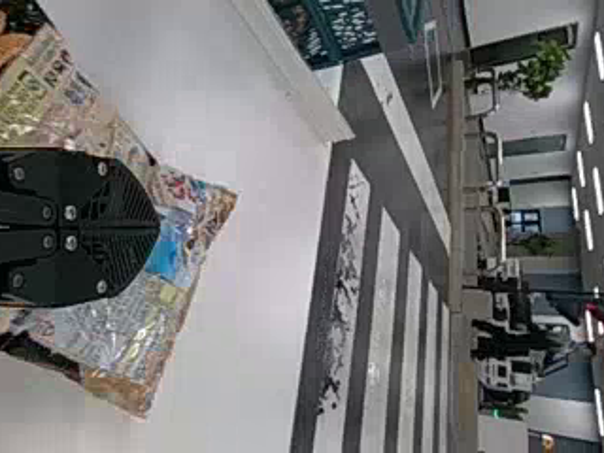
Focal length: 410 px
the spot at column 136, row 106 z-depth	0.31 m
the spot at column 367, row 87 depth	3.22 m
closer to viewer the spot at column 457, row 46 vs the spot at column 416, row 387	The spot at column 416, row 387
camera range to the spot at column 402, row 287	3.86 m
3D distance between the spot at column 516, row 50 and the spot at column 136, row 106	11.09 m
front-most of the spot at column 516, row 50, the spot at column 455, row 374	The spot at column 455, row 374
